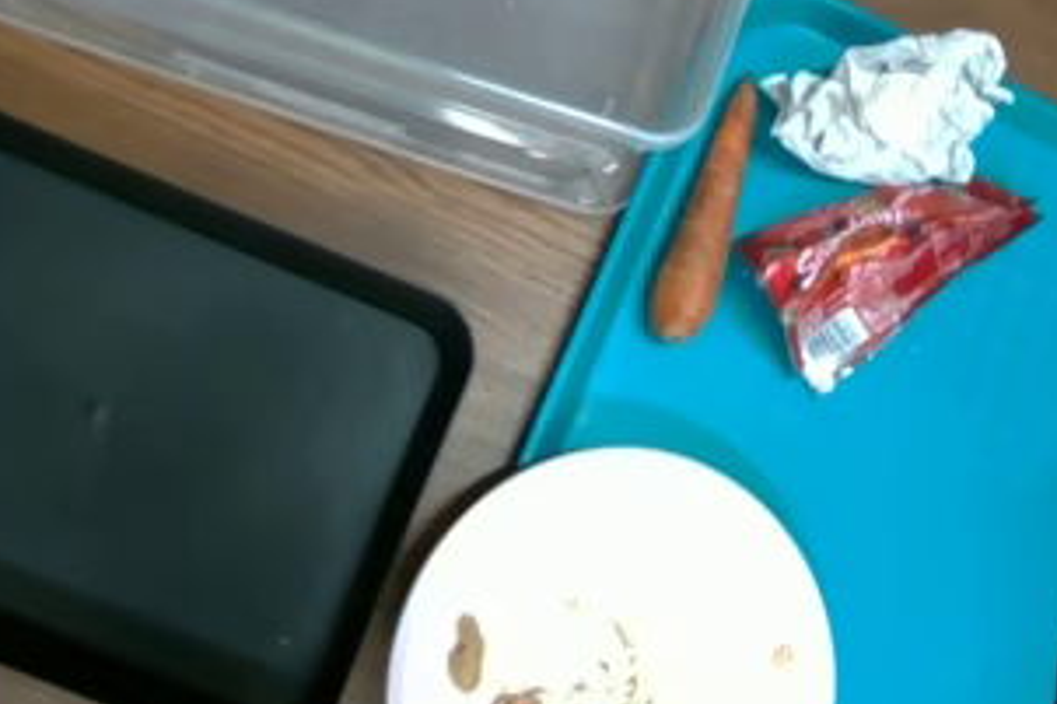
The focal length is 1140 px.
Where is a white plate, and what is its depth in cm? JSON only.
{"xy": [614, 537], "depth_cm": 47.1}
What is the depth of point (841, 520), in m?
0.502
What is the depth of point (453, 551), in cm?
45.2
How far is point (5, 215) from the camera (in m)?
0.468
